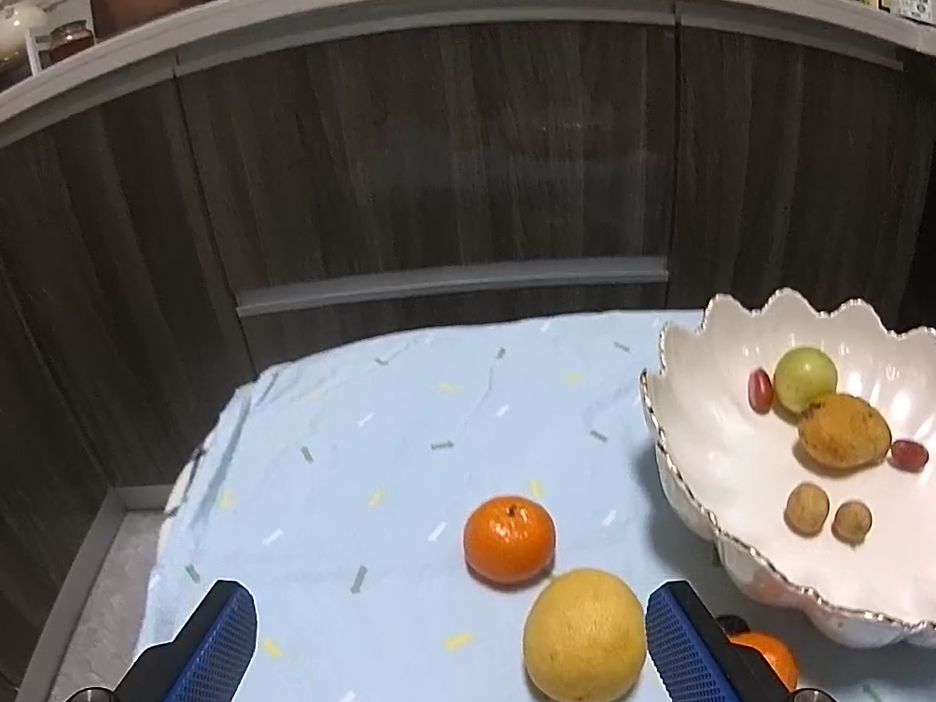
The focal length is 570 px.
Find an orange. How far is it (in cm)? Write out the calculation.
Pixel: (506, 534)
Endpoints: (463, 540), (555, 540)
Size in the image = 555 - 463 = 92 px
Real size: about 4.6 cm
Distance from the camera = focal length * real size / size in the image = 570 * 4.6 / 92 = 28.5 cm
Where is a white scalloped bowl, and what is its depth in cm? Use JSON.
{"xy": [729, 467], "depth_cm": 32.8}
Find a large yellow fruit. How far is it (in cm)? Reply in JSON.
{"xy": [584, 626], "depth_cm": 21.3}
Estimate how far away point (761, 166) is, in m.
0.607
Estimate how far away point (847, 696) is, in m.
0.206
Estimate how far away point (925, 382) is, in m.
0.311
